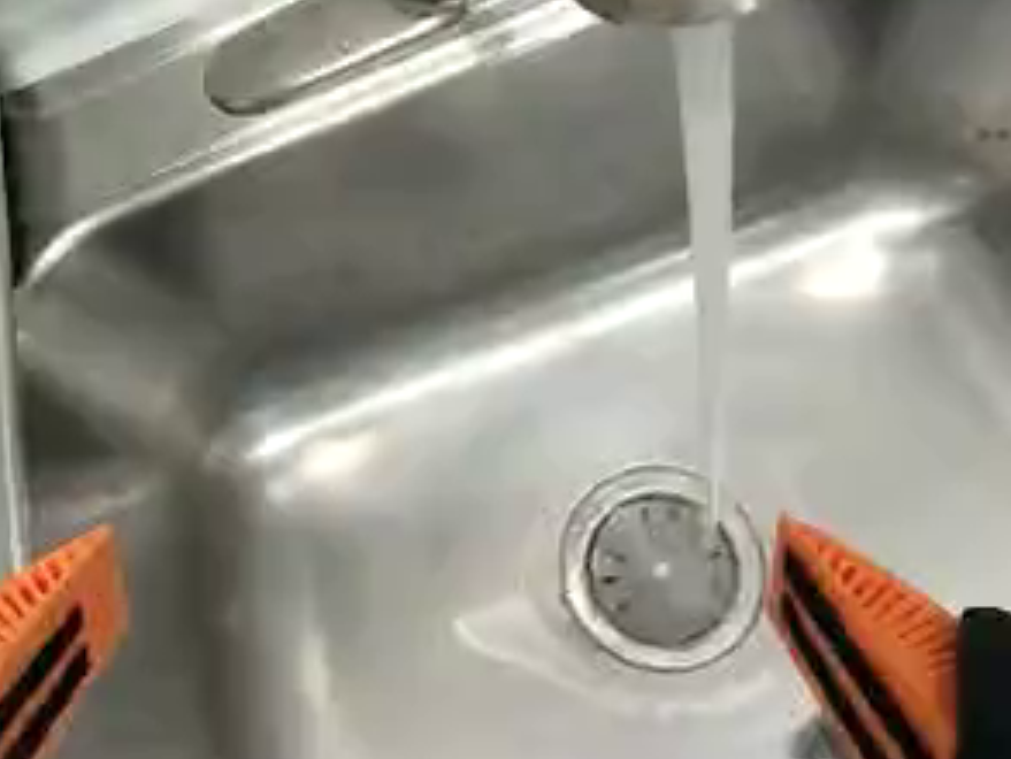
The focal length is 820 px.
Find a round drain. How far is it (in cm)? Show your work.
Pixel: (660, 584)
Endpoints: (664, 467), (664, 671)
Size in the image = 671 − 467 = 204 px
Actual size ≈ 11.5 cm
Depth = focal length × actual size / size in the image = 820 × 11.5 / 204 = 46.2 cm
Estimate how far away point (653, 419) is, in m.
0.509
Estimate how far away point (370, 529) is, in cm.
52.3
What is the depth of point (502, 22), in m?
0.376
